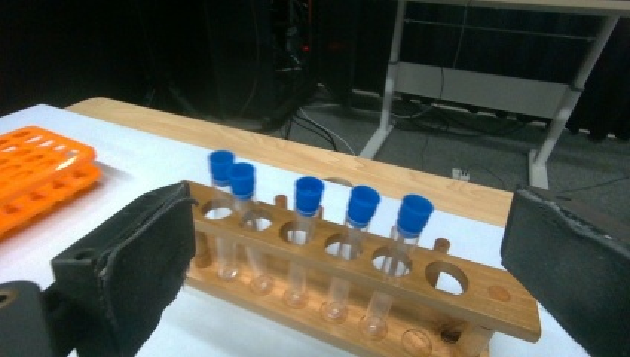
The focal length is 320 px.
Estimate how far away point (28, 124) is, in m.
0.51
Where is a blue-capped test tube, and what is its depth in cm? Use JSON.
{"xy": [416, 207], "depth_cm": 16.8}
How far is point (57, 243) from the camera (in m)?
0.31
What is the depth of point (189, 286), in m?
0.27
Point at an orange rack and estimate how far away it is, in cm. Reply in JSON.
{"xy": [49, 168], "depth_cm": 32.6}
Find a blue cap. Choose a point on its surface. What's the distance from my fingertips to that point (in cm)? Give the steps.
Where the fingertips would meet: pixel (339, 196), depth ≈ 11.2 cm
Blue cap: pixel (364, 195), depth ≈ 17.2 cm
Forward = object depth - fingertip depth = 17.2 - 11.2 = 6.0 cm
Right of the fingertips ≈ 1.8 cm
Down from the fingertips ≈ 0.3 cm
Distance = √(forward² + right² + down²) = √(6.0² + 1.8² + 0.3²) = 6.3 cm
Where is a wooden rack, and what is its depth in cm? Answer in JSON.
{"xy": [443, 323], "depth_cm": 23.1}
